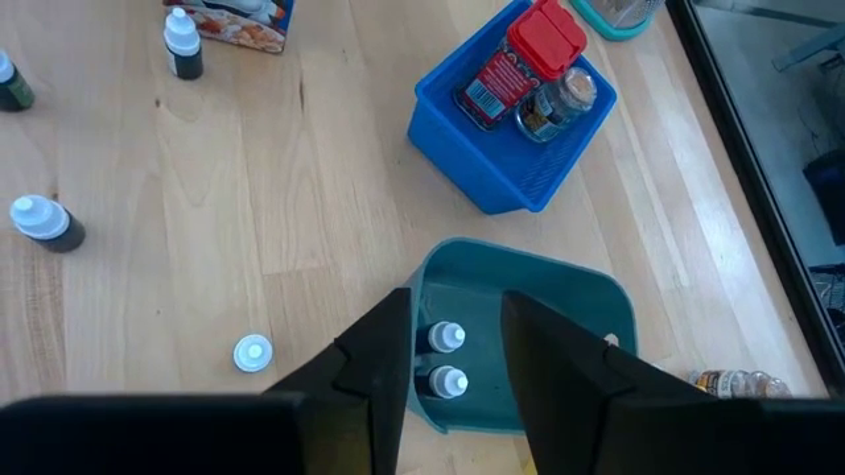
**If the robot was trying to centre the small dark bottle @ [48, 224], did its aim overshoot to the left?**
No

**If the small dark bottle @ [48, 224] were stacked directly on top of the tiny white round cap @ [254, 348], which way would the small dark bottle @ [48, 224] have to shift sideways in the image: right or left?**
Right

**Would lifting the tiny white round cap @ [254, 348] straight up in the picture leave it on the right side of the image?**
No

